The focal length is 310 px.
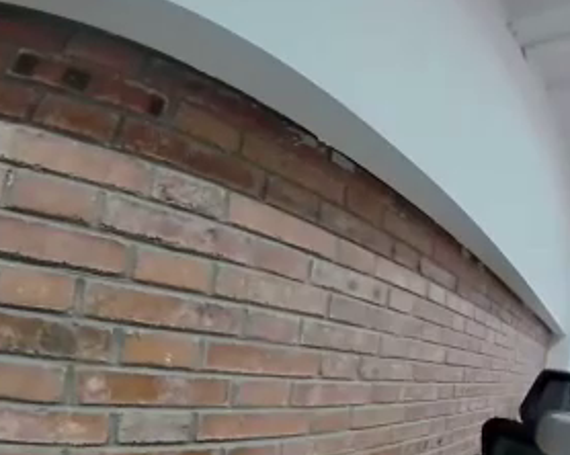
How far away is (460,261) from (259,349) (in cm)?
78.7

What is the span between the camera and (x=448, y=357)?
86.0cm

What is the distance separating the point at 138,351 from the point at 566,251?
264.5 centimetres

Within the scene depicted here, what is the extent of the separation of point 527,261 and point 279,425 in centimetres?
115.6

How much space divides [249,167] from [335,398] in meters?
0.479

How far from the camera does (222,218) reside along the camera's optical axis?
49.4cm

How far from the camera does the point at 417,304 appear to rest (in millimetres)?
777

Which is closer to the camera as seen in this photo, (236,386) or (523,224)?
(236,386)

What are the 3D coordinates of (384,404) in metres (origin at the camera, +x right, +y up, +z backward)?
(0.251, -0.425, -0.652)

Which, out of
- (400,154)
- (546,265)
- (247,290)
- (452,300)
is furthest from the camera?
(546,265)

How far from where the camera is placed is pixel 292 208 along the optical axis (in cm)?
57.6

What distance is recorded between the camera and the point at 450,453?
851mm

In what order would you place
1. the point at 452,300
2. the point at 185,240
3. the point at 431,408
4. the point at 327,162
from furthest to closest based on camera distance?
1. the point at 452,300
2. the point at 431,408
3. the point at 327,162
4. the point at 185,240

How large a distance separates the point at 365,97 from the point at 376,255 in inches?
13.24

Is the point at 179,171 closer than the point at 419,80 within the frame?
Yes

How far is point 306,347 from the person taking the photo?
54.3 cm

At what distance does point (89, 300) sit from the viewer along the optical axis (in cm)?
36.2

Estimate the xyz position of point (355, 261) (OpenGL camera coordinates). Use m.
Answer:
(0.150, -0.068, -0.652)

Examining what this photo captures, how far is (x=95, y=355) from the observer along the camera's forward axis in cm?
34.8

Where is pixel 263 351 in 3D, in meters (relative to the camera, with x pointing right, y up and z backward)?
(-0.038, -0.206, -0.490)

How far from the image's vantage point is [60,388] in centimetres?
31.2

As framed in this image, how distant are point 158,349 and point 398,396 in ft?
2.050
